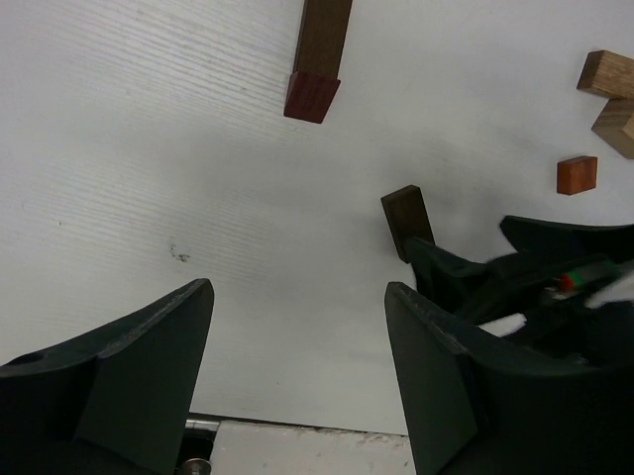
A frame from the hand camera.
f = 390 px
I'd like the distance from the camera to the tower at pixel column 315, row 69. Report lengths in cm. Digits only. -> 25.2
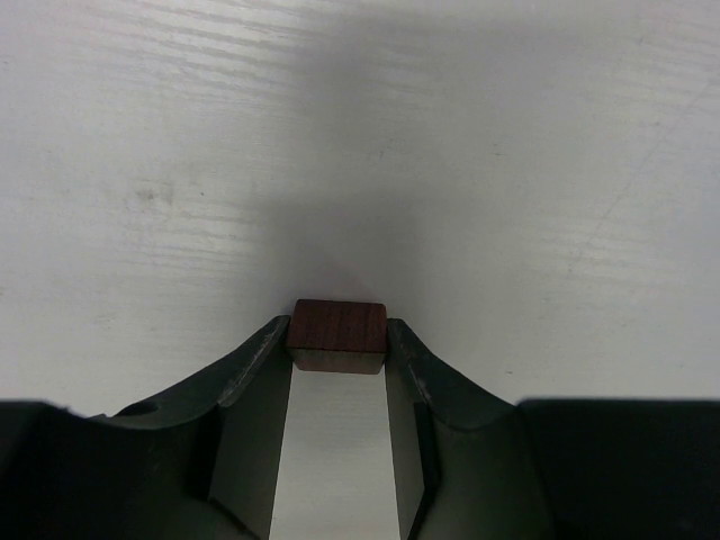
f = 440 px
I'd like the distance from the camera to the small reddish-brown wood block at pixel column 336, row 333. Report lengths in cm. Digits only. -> 13.2
